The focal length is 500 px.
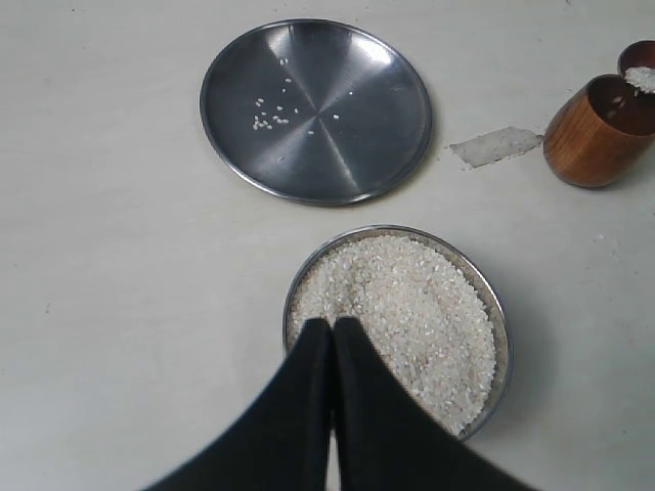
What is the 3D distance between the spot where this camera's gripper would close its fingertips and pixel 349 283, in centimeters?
20.1

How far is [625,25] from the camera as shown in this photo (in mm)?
577

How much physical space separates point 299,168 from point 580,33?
371 millimetres

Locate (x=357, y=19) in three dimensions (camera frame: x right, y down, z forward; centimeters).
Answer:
(3.3, -20.8, 52.1)

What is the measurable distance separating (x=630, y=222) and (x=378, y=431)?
453mm

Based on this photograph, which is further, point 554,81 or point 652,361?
point 554,81

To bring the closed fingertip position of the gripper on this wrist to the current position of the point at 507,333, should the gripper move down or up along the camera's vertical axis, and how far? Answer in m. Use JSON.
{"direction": "down", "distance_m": 0.037}

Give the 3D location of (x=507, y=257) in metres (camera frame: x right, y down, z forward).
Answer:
(0.147, 0.028, 0.410)

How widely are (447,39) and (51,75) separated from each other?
0.38m

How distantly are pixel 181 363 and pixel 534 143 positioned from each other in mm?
360

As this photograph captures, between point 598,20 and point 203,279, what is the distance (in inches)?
20.54

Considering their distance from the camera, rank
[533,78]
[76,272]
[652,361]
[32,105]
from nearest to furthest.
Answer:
1. [76,272]
2. [652,361]
3. [32,105]
4. [533,78]

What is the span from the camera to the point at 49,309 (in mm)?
340

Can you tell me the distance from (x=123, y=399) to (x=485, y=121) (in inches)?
14.99

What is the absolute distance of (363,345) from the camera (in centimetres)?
10.0

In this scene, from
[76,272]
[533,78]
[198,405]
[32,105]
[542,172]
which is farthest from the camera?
[533,78]

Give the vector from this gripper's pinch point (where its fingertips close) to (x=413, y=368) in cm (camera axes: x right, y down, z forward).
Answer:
(5.1, 5.6, 18.2)

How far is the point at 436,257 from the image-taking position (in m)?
0.34

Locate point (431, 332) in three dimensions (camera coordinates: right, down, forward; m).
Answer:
(0.066, 0.069, 0.315)

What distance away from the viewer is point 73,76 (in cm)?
43.5

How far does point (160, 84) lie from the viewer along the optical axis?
0.44 metres

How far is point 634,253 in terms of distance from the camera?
0.43 meters

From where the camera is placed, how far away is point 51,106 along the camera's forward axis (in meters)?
0.42

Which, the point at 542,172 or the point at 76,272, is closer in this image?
the point at 76,272

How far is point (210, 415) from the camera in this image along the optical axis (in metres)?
0.32

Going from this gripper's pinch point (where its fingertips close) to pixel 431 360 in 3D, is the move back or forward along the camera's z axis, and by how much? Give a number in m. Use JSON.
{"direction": "forward", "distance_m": 0.186}

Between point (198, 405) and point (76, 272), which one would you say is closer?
point (198, 405)
